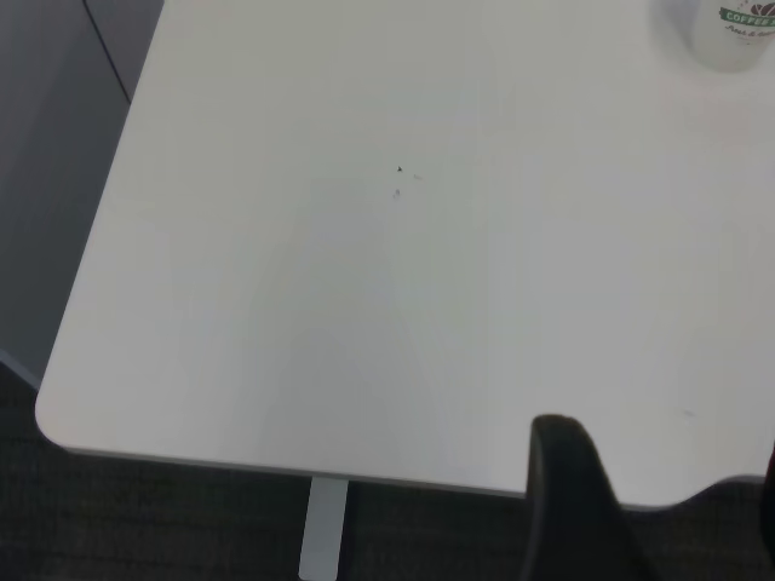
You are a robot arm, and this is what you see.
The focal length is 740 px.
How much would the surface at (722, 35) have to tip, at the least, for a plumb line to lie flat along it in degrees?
4
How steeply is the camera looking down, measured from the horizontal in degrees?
64
